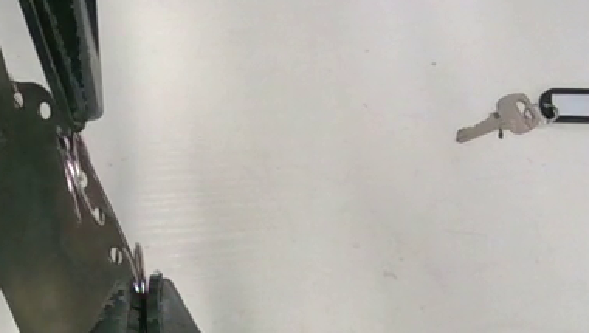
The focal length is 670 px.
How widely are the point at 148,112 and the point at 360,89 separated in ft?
0.431

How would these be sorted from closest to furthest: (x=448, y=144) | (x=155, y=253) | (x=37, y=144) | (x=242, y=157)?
(x=37, y=144) < (x=155, y=253) < (x=242, y=157) < (x=448, y=144)

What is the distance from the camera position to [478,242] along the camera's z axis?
0.410 metres

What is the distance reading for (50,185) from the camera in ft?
0.516

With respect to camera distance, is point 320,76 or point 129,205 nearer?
point 129,205

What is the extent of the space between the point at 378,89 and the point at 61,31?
0.325 meters

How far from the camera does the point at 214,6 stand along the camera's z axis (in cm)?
43.7

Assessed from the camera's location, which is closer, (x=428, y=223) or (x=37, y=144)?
(x=37, y=144)

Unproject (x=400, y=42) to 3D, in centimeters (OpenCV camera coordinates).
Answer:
(6.3, -7.7, 45.0)

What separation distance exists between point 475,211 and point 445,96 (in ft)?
0.243

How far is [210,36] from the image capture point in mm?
428

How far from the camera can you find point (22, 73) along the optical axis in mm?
392

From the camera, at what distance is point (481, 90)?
0.447m

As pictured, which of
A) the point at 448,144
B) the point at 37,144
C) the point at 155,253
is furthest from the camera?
the point at 448,144

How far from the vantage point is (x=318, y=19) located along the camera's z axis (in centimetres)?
44.6

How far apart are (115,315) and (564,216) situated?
364mm

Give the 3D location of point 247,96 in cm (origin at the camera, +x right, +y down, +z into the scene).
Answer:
(-3.1, -4.3, 41.7)

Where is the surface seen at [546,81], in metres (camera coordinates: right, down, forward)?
(0.150, -0.051, 0.458)

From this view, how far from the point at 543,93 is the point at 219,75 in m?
0.199

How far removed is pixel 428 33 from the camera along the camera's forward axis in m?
0.456

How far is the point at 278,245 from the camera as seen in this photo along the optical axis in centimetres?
38.6

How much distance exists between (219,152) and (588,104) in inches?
8.97
